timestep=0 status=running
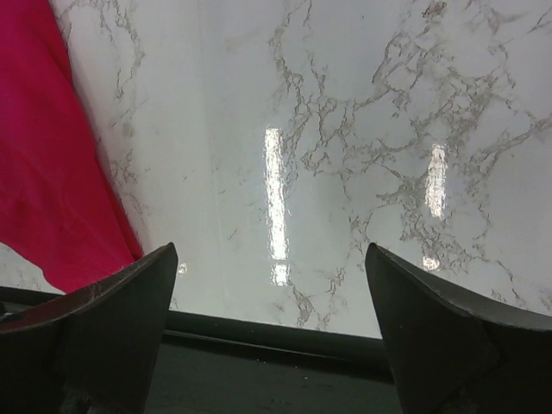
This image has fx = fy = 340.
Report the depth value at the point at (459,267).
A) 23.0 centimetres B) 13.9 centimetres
A
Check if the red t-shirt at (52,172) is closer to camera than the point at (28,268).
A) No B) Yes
B
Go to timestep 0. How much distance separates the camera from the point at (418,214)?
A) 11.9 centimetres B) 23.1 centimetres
B
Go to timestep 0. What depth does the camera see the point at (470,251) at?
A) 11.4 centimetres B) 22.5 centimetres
B
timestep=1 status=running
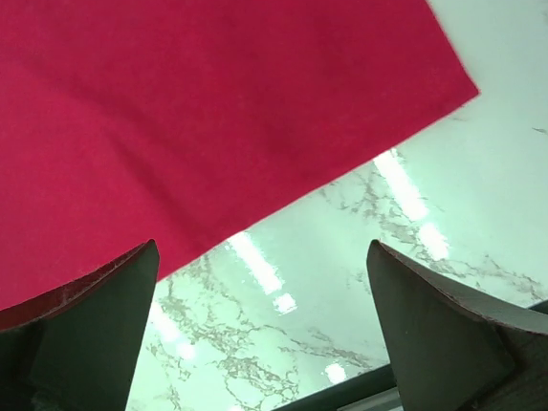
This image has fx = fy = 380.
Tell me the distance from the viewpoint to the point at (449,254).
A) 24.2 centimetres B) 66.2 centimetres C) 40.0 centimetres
A
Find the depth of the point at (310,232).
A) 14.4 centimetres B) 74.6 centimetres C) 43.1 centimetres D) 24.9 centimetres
D
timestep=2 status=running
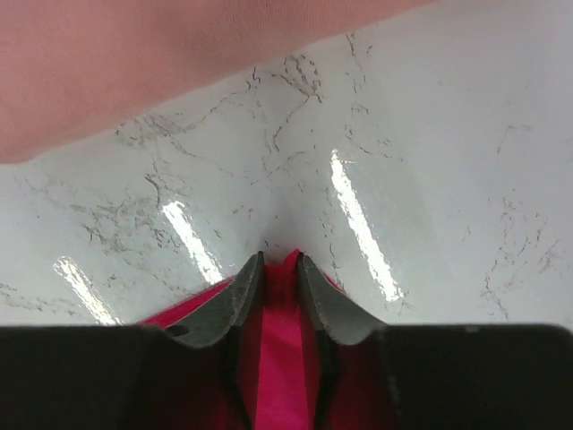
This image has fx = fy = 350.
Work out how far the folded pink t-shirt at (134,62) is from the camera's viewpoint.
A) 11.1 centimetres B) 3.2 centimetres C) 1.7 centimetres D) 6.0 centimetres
A
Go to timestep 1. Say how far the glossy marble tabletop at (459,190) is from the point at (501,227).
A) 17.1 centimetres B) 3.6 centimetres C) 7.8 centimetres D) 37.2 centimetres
B
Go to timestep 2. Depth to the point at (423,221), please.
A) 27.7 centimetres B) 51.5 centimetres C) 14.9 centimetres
C
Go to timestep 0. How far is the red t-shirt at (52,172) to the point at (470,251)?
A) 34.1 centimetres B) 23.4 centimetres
A
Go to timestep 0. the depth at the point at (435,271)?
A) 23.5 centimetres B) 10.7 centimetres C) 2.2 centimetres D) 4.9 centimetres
A
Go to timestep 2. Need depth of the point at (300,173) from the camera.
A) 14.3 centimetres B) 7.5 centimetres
A
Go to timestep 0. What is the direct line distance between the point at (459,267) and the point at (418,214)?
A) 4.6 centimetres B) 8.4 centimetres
A
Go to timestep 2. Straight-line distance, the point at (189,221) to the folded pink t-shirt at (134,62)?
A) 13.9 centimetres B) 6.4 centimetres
B
